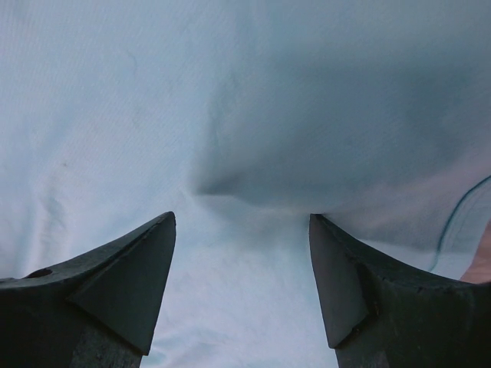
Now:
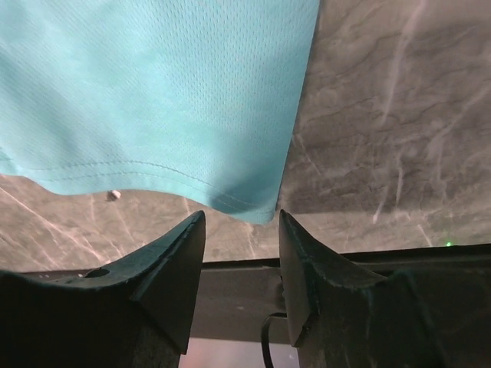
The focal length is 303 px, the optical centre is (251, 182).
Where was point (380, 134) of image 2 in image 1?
out of view
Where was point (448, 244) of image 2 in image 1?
out of view
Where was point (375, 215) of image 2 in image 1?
out of view
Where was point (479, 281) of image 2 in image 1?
on the gripper
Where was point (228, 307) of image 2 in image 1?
out of view
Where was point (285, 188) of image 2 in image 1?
out of view
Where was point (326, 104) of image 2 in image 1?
out of view
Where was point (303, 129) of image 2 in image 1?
out of view
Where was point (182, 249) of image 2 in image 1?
on the gripper
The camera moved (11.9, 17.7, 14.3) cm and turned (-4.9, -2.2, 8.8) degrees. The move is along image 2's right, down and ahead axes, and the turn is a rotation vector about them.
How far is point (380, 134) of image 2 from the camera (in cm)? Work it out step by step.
Same point in image 1: out of view, so can't triangulate
Estimated depth ≈ 11.4 cm
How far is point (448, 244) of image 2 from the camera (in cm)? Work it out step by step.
Same point in image 1: out of view, so can't triangulate
Estimated depth ≈ 14.5 cm
